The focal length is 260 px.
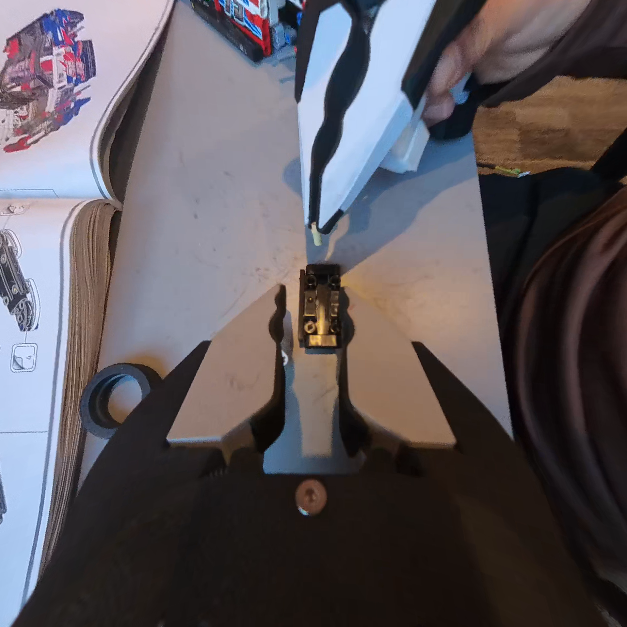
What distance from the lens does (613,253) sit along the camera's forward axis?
0.191 metres

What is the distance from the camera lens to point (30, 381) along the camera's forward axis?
0.493 feet

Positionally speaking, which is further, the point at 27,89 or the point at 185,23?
the point at 185,23

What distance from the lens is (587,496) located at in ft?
0.635

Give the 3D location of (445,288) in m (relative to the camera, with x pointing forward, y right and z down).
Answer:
(0.179, 0.090, -0.017)

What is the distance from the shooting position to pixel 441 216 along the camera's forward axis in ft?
0.630

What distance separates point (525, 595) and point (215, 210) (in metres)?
0.226

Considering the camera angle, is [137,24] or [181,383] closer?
[181,383]

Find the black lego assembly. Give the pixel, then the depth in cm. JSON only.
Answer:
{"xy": [319, 307], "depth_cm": 16.6}

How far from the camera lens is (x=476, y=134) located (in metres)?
1.031

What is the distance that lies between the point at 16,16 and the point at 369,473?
47.9 centimetres

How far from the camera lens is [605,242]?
0.654ft

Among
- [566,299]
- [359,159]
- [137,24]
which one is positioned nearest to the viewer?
[359,159]

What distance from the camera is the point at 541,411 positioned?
0.214 m

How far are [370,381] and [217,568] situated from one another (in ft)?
0.173

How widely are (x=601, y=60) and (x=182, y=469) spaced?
0.293 metres

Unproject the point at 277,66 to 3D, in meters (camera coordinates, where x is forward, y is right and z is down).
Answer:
(0.232, -0.032, -0.218)

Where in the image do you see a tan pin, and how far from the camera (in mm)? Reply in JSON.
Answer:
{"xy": [316, 237], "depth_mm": 146}

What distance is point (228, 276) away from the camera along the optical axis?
18.5 centimetres
